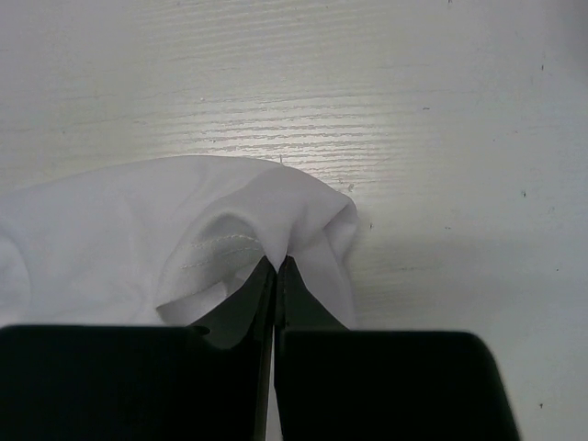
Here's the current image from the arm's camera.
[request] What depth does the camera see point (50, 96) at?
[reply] 20.2cm
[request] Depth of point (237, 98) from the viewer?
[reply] 19.5cm
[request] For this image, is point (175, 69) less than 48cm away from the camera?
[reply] yes
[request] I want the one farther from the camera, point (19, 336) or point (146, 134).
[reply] point (146, 134)
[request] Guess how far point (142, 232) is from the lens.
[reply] 20.1cm
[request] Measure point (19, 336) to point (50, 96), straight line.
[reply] 22.0cm
